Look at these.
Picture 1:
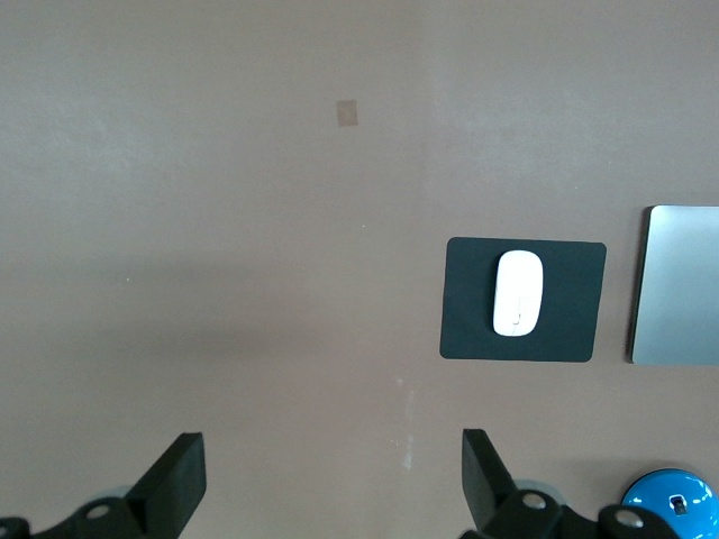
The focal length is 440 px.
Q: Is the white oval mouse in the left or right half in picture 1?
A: Right
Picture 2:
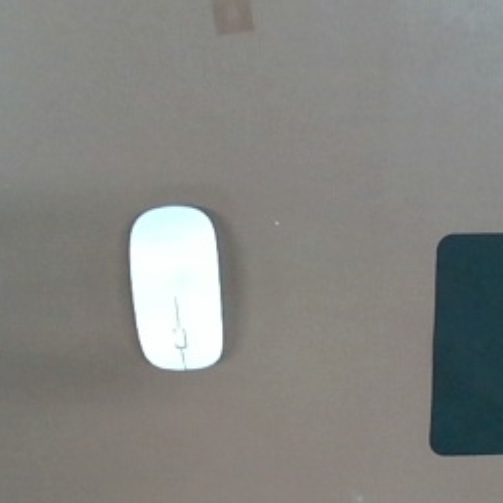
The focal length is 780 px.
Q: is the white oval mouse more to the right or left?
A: Left
